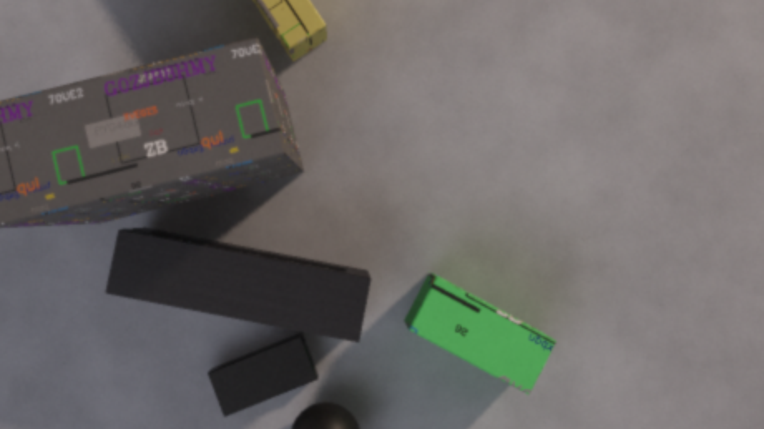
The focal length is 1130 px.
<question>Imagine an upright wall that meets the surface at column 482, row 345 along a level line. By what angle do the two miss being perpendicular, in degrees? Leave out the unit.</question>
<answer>0</answer>
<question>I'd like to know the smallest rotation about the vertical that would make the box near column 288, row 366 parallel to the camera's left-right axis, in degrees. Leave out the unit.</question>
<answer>22</answer>
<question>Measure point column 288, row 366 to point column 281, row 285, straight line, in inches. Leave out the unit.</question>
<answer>3</answer>
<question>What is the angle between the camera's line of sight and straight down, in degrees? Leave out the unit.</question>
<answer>2</answer>
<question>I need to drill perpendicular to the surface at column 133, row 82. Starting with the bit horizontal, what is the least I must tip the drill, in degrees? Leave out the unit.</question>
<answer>90</answer>
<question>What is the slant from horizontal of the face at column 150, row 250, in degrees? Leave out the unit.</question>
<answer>0</answer>
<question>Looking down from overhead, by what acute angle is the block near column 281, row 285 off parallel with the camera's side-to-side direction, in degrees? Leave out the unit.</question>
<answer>11</answer>
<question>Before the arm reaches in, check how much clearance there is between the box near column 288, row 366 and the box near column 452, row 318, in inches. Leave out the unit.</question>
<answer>2</answer>
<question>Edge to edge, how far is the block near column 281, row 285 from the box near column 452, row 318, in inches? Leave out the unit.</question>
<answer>1</answer>
